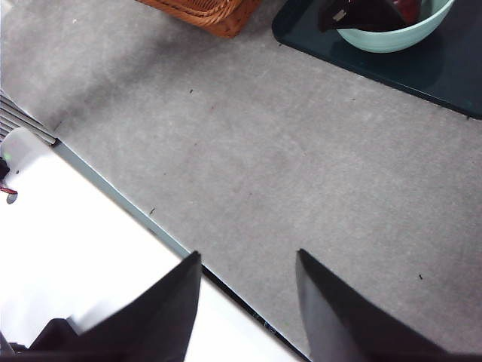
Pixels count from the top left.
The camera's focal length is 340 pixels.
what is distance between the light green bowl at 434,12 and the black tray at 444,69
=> 2.3 inches
